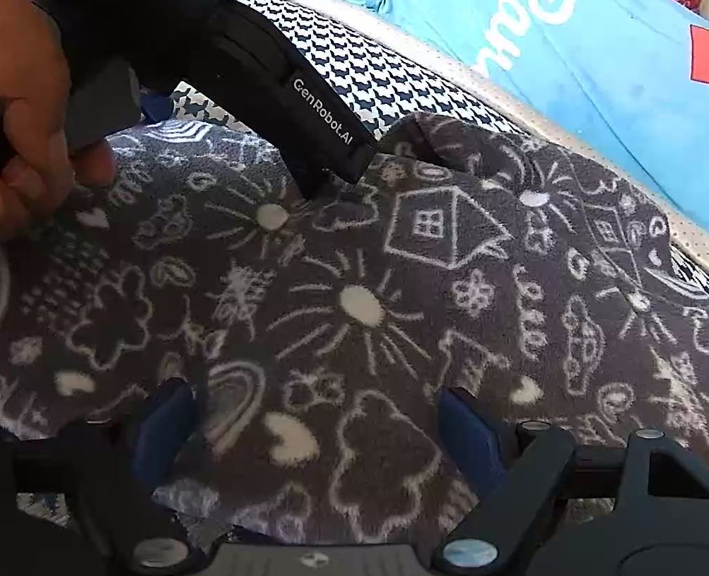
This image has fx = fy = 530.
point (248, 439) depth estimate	13.4 cm
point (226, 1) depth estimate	14.7 cm
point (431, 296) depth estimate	17.3 cm
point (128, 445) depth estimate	8.3 cm
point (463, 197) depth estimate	20.0 cm
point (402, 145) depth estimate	22.5 cm
